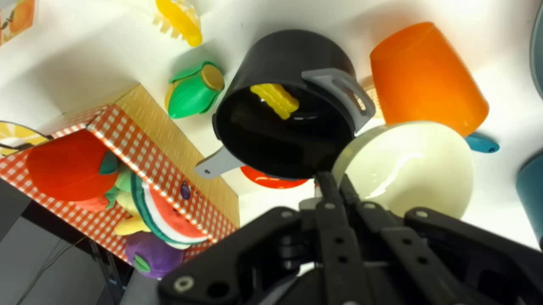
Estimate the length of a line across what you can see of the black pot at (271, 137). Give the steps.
Real span ≈ 13.1 cm
Edges: (262, 172), (332, 42)
Span in pixels = √((332 − 262)² + (172 − 42)²) = 148 px
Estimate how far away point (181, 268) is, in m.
0.093
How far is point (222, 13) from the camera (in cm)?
27.6
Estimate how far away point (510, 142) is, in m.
0.333
